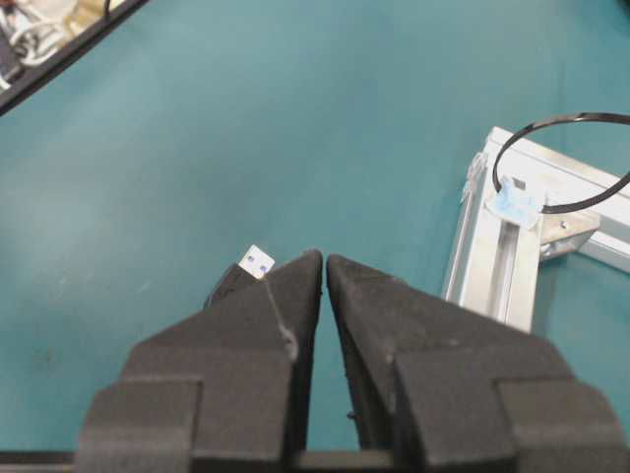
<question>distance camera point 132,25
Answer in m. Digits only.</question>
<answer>0.332</answer>
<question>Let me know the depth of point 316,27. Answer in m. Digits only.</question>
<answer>0.368</answer>
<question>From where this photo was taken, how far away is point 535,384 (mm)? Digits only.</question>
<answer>79</answer>
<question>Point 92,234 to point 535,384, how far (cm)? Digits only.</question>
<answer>21.2</answer>
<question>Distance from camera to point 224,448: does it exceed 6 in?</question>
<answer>no</answer>
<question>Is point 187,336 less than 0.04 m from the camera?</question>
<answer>no</answer>
